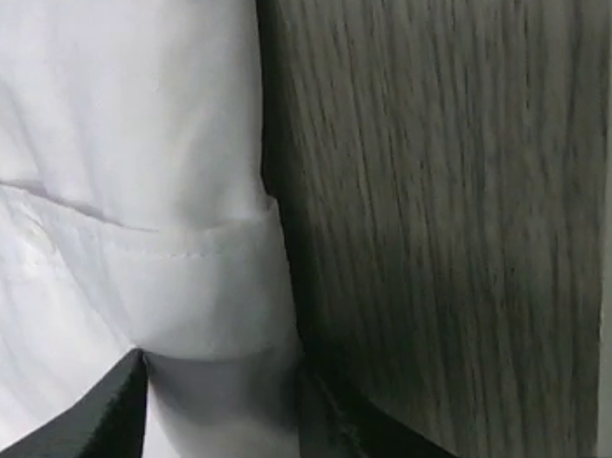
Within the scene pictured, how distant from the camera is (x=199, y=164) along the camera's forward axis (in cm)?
11.7

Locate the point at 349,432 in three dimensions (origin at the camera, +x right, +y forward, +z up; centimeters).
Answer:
(0.6, 9.8, -3.0)

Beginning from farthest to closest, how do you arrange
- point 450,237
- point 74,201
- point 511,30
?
point 74,201 → point 450,237 → point 511,30

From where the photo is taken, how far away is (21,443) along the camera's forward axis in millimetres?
91

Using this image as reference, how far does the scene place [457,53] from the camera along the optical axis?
10.1 centimetres

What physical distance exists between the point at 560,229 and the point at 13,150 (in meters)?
0.12

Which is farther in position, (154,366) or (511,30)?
(154,366)

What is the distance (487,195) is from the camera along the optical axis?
0.11 metres

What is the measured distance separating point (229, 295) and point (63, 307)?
0.219 ft

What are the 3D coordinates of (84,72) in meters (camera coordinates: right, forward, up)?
(-0.040, 0.122, 0.028)

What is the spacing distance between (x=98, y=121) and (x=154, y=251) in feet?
0.09

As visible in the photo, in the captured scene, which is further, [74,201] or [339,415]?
[74,201]

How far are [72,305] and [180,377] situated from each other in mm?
46

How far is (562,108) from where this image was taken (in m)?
0.10

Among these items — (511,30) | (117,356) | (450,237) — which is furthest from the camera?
(117,356)

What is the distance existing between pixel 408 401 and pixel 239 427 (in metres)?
0.04

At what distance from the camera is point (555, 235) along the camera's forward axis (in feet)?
0.34

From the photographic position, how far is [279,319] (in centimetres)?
13.3

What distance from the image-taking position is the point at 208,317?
0.13 metres

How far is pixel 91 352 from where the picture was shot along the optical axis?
17.2 centimetres

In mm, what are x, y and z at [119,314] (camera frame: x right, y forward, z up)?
(-41, 145, -19)

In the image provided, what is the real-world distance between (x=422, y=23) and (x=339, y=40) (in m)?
0.01

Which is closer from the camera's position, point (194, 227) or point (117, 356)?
point (194, 227)
